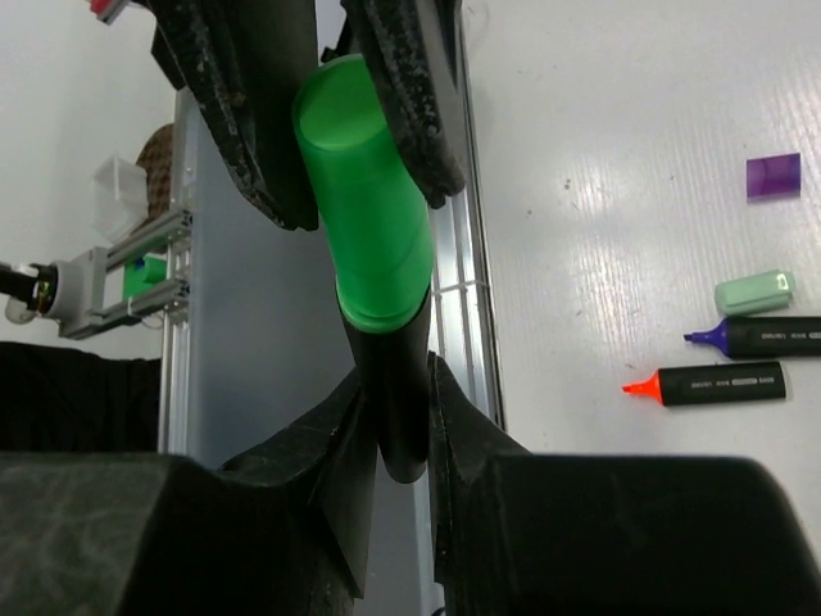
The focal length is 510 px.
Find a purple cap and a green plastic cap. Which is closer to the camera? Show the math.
Purple cap: pixel (774, 176), depth ≈ 33.6 cm
Green plastic cap: pixel (372, 204), depth ≈ 6.4 cm
Depths: 6.4 < 33.6
Closer: green plastic cap
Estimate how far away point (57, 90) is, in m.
2.020
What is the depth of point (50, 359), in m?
0.866
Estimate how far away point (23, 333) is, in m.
1.192
